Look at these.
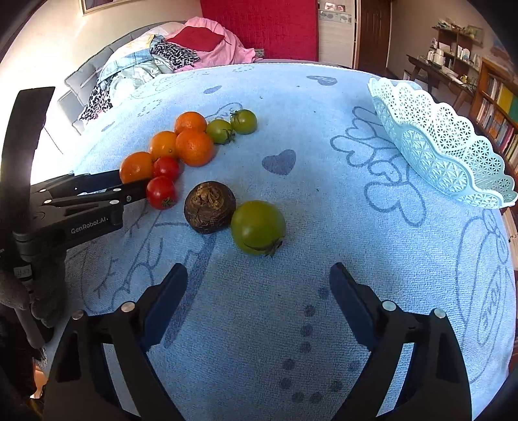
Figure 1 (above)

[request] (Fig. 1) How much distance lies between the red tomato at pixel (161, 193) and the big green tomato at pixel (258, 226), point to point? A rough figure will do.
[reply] 9 centimetres
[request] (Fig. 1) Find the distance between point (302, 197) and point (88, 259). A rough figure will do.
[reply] 21 centimetres
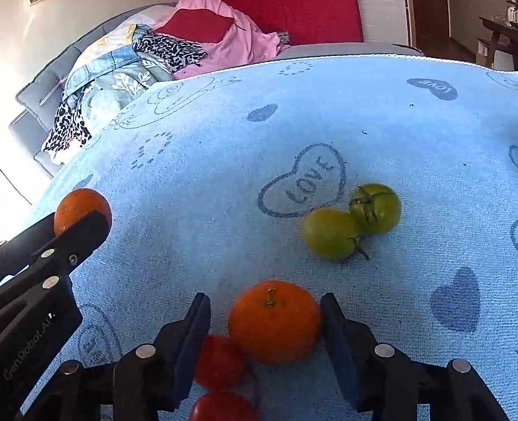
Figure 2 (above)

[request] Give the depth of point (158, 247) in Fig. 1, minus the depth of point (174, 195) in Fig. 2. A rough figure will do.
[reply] -7 centimetres
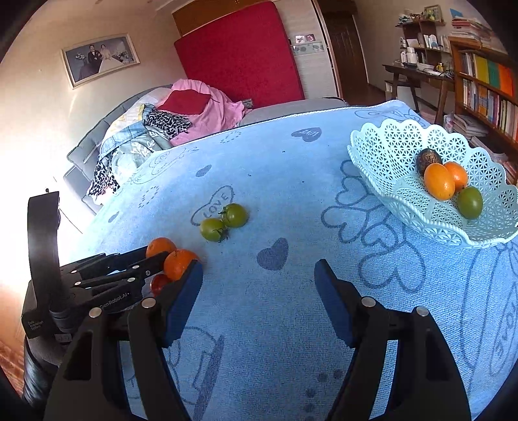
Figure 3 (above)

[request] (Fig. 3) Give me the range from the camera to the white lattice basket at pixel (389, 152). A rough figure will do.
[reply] 21 centimetres
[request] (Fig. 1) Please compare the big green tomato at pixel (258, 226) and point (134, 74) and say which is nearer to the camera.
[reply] The big green tomato at pixel (258, 226)
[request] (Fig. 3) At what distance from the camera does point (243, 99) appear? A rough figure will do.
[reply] 273 centimetres
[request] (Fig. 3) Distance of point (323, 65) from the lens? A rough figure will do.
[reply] 238 centimetres
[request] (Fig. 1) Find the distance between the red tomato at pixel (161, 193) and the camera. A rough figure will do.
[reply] 15 centimetres
